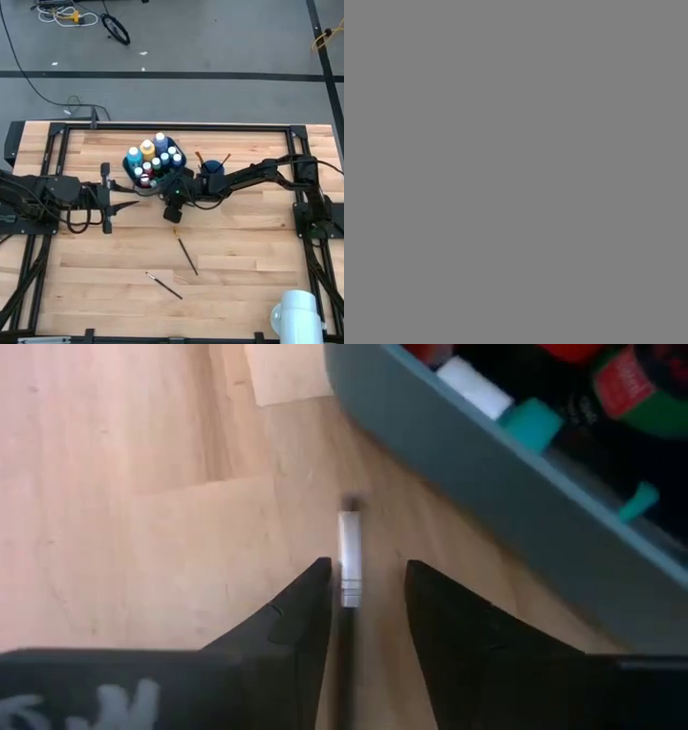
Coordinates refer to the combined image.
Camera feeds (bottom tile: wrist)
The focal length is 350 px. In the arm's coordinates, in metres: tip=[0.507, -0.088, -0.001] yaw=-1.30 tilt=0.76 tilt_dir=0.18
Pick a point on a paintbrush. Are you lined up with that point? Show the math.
Paintbrush: pixel (349, 559)
Going straight down, the gripper lands at: (373, 599)
Gap right in the picture ≈ -0.007 m
Gap up in the picture ≈ 0.012 m
Picture right, in the arm's axes = (cos(yaw), sin(yaw)) = (cos(-1.30), sin(-1.30)) = (0.267, -0.964)
Picture up, in the arm's axes = (-sin(yaw), cos(yaw)) = (0.964, 0.267)
Move = gap right × picture right + gap up × picture up = -0.007 × (0.267, -0.964) + 0.012 × (0.964, 0.267) = (0.010, 0.010) m
New position = tip + move = (0.507, -0.088) + (0.010, 0.010) = (0.517, -0.078) m
Length of the move = √(0.010² + 0.010²) = 0.014 m
Lined up (within 0.02 m)? 0.014 < 0.02, so yes
